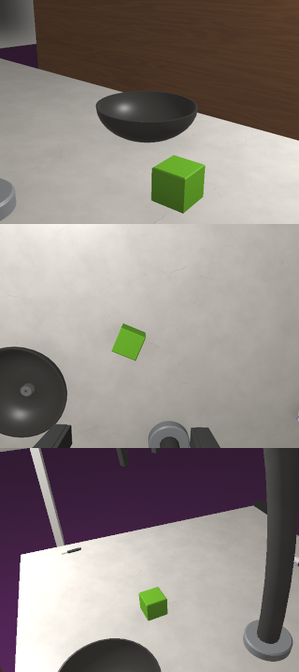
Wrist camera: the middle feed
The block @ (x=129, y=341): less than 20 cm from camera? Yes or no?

No

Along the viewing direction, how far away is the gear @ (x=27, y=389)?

45.6 cm

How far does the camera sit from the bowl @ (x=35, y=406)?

47.7 cm

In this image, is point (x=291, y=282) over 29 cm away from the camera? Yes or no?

Yes

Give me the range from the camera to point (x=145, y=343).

46.1 cm

